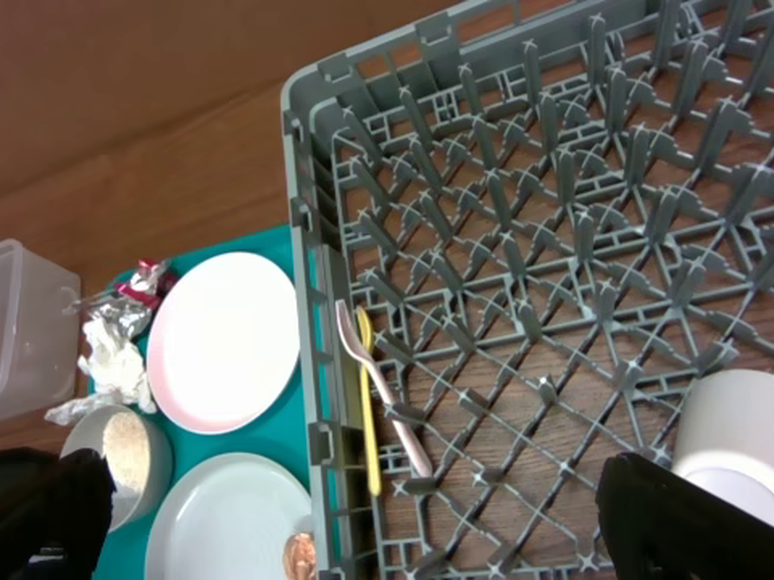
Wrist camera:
If the gripper is at the image centre, which way, left or right, must it move in the image to reach the small white cup at pixel (757,442)? -> right
Which has less clearance from the photo's top edge, the small white cup at pixel (757,442) or the yellow spoon at pixel (360,313)? -> the yellow spoon
After swapping the positions of the yellow spoon at pixel (360,313) and the small white cup at pixel (757,442) in an editor, which side of the yellow spoon at pixel (360,313) is the small white cup at pixel (757,442) on, right or left? -> left
If detections are sorted by top-left-origin y in ascending order, which comes first, the yellow spoon at pixel (360,313) or the small white cup at pixel (757,442)? -> the yellow spoon
A laser rangefinder at the camera fires one pulse that strikes both the small white cup at pixel (757,442) and the yellow spoon at pixel (360,313). Does the reflection off the small white cup at pixel (757,442) come back later? -> no
